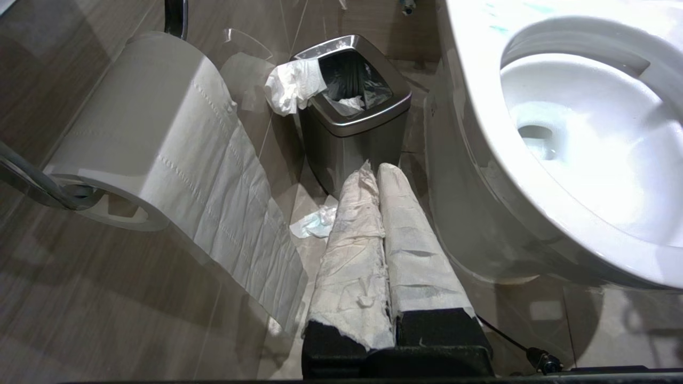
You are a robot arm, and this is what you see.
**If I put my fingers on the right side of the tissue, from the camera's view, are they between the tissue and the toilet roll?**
No

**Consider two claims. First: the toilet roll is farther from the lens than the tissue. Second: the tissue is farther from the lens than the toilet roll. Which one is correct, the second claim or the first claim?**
The second claim

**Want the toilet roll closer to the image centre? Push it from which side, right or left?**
Left

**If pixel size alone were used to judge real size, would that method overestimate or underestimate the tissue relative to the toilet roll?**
Underestimate

